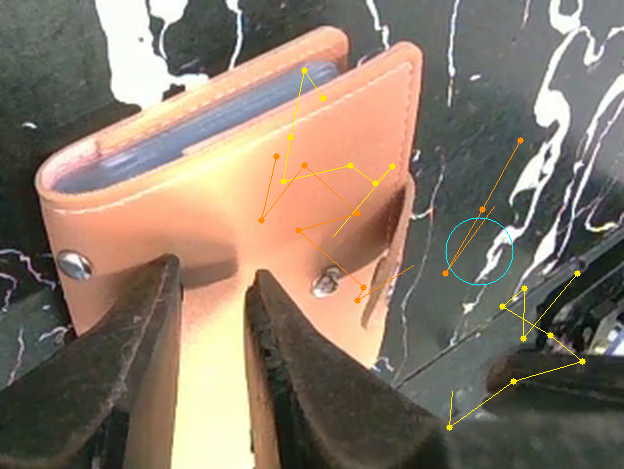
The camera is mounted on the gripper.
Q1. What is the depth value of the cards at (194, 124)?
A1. Maybe 14.0 cm.

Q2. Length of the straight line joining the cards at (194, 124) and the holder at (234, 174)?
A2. Around 1.2 cm.

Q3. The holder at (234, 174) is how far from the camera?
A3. Roughly 13.7 cm.

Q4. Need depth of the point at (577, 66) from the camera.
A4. It's roughly 25.0 cm from the lens.

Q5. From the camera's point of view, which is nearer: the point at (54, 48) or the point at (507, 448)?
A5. The point at (507, 448), it seems.

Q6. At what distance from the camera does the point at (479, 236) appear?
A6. Maybe 27.5 cm.

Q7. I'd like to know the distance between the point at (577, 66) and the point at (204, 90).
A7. My estimate is 15.0 cm.

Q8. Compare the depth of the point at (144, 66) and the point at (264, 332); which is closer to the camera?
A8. The closer one is the point at (264, 332).

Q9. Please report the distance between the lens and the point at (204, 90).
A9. 14.2 cm.

